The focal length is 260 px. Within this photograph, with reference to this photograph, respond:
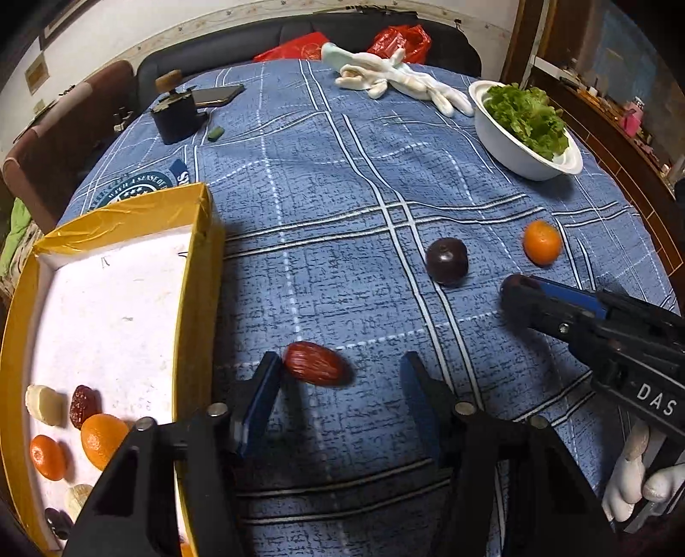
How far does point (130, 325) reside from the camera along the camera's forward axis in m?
0.130

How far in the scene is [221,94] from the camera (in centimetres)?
29.4

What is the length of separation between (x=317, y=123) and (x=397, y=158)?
0.304ft

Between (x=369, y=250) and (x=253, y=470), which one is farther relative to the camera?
(x=369, y=250)

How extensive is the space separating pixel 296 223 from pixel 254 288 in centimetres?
5.4

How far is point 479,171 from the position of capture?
7.05 inches

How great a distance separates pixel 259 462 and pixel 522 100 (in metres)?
0.374

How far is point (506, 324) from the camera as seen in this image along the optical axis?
140 millimetres

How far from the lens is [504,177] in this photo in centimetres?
21.1

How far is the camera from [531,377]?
0.123m

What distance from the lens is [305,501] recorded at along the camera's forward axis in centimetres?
9.4

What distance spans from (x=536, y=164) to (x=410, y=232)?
0.513 ft

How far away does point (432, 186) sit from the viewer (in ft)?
0.640

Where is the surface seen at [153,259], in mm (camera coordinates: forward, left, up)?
(154, 135, 21)

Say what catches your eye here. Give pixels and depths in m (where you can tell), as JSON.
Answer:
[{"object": "phone", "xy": [218, 94], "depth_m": 0.292}, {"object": "dark fruit", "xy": [58, 521]}, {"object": "yellow box", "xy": [201, 266], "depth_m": 0.121}, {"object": "wrinkled red date", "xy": [316, 363], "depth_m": 0.115}]

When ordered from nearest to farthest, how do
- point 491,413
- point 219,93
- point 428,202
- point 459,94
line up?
point 491,413
point 428,202
point 459,94
point 219,93

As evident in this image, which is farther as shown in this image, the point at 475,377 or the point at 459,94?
the point at 459,94

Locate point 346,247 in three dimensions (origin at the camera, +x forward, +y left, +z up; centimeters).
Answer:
(16.3, -0.3, 2.6)
